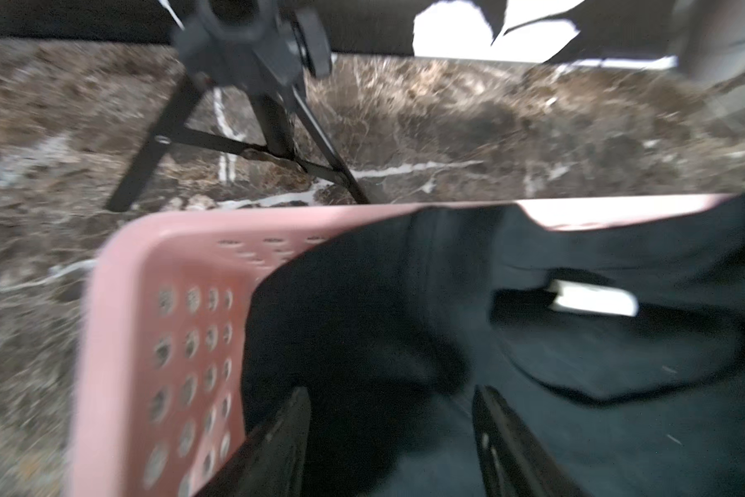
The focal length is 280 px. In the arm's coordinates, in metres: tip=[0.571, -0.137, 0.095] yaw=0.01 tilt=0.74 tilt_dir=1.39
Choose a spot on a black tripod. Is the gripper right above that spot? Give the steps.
Black tripod: pixel (249, 49)
Where the gripper would land: (371, 367)
Gap right in the image ≈ -0.052 m
Gap up in the image ≈ 0.106 m
Image right, in the arm's axes = (cos(yaw), sin(yaw)) = (cos(0.01), sin(0.01)) = (1.000, 0.010)
Image up, in the arm's axes = (-sin(yaw), cos(yaw)) = (-0.010, 1.000)
Move = gap right × image right + gap up × image up = -0.052 × (1.000, 0.010) + 0.106 × (-0.010, 1.000) = (-0.053, 0.105) m
Goal = tip + move = (0.571, -0.137) + (-0.053, 0.105) = (0.518, -0.032) m
Length of the move = √((-0.053)² + 0.105²) = 0.118 m
Lined up (within 0.02 m)? 0.118 ≥ 0.02, so no
